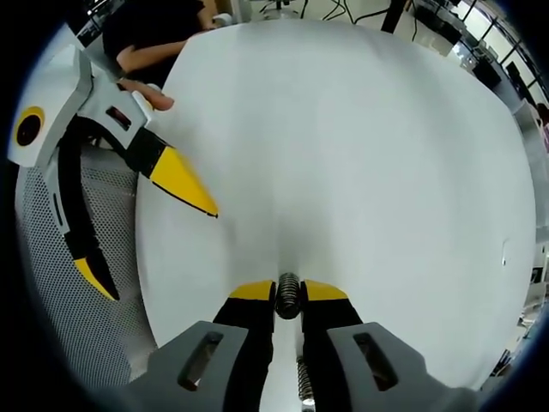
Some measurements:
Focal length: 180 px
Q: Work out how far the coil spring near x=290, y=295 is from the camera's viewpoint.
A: approximately 0.098 m
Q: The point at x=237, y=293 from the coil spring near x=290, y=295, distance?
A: approximately 0.032 m
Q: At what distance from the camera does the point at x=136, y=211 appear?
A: approximately 0.153 m
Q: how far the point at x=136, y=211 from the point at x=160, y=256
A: approximately 0.059 m
